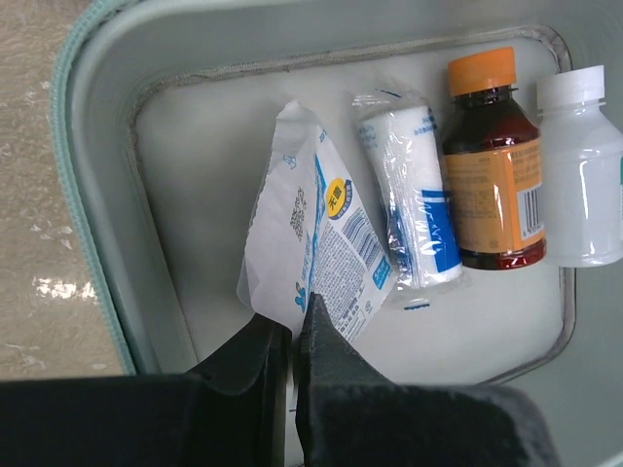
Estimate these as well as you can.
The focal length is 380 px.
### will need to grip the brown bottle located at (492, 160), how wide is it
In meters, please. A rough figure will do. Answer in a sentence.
A gripper closing on the brown bottle located at (492, 160) needs an opening of about 0.04 m.

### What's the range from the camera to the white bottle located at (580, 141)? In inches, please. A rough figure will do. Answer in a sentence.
Looking through the camera, the white bottle located at (580, 141) is about 7 in away.

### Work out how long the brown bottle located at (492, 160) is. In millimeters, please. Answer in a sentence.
End to end, the brown bottle located at (492, 160) spans about 97 mm.

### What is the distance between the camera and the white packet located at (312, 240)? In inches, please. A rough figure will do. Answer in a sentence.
Seen from the camera, the white packet located at (312, 240) lies at a depth of 5 in.

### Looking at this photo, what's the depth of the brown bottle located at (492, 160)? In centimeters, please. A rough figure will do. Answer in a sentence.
In this image, the depth of the brown bottle located at (492, 160) is roughly 16 cm.

